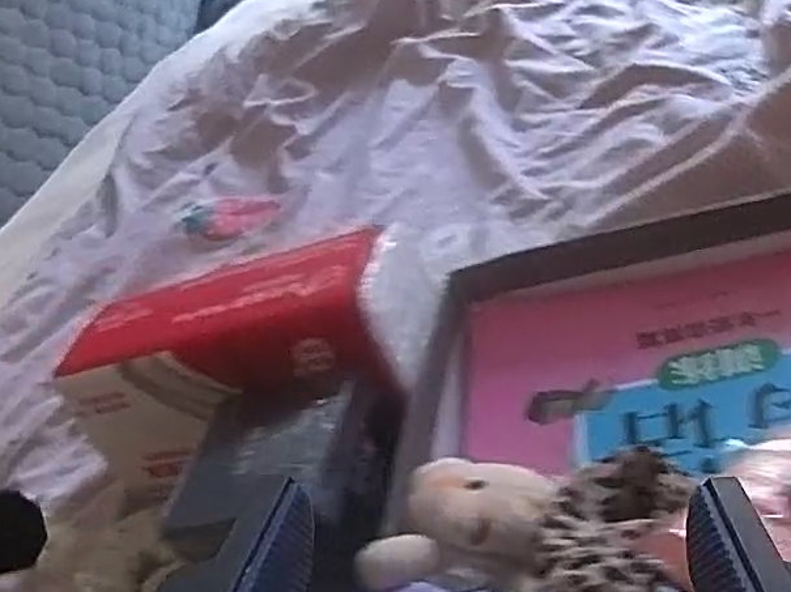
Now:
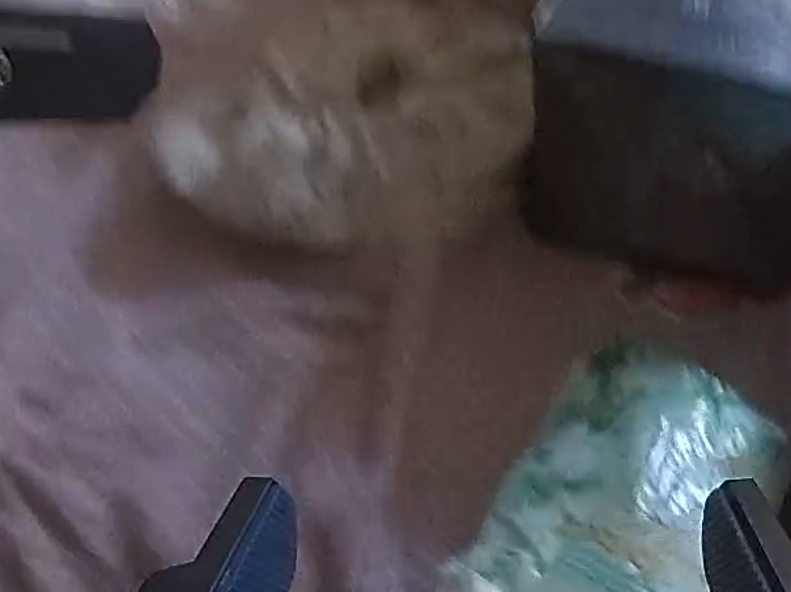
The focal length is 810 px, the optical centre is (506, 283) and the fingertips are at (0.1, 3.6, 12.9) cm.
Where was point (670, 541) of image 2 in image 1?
out of view
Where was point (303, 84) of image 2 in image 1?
[99, 590]
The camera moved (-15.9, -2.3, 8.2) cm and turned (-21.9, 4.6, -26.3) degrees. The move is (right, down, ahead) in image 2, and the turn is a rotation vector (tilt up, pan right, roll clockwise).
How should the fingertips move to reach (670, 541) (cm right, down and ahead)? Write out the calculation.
Match in image 1: out of view, so can't triangulate
Depth by eye ≈ 13.9 cm
Right of the camera ≈ 3.0 cm
Down from the camera ≈ 4.7 cm
From the fingertips = (right, down, depth) − fingertips = (3.0, 4.7, 13.9) − (0.1, 3.6, 12.9) = (2.9, 1.1, 1.0) cm
If I closed now, would that point be between the fingertips? maybe
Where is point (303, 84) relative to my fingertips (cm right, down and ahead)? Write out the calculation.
Match in image 1: (99, 590)
Lens distortion: too large to triangulate
Depth by eye ≈ 21.2 cm
Right of the camera ≈ -5.5 cm
Down from the camera ≈ -5.5 cm
From the fingertips = (right, down, depth) − fingertips = (-5.5, -5.5, 21.2) − (0.1, 3.6, 12.9) = (-5.6, -9.1, 8.3) cm
If I closed now, would that point be between the fingertips? no
